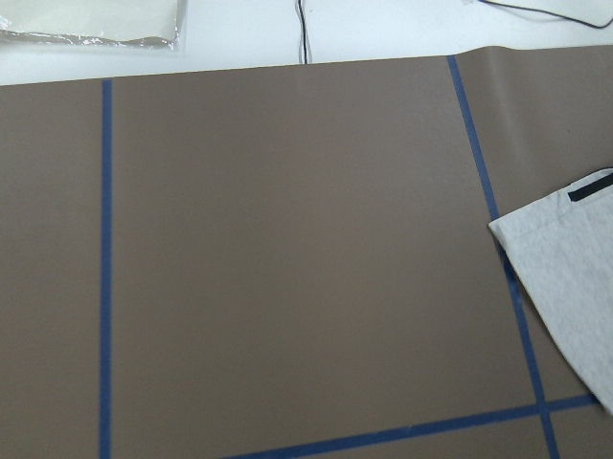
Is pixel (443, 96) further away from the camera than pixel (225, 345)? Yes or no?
Yes.
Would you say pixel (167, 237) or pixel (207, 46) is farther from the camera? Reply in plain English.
Of pixel (167, 237) and pixel (207, 46), the one farther from the camera is pixel (207, 46).
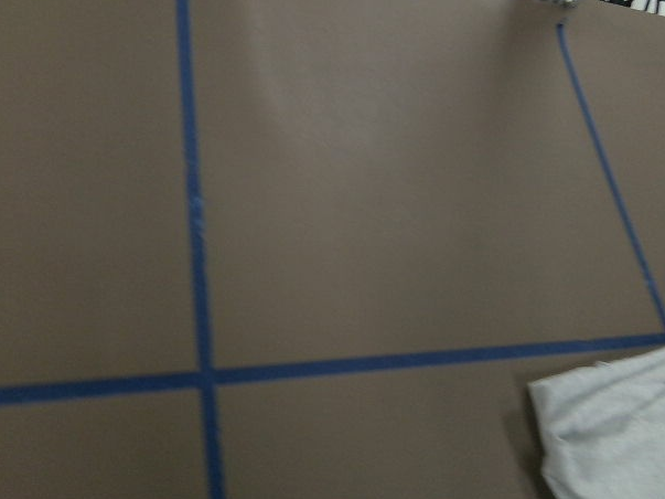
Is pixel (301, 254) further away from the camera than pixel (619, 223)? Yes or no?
No.
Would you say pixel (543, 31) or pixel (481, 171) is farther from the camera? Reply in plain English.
Of pixel (543, 31) and pixel (481, 171), the one farther from the camera is pixel (543, 31).
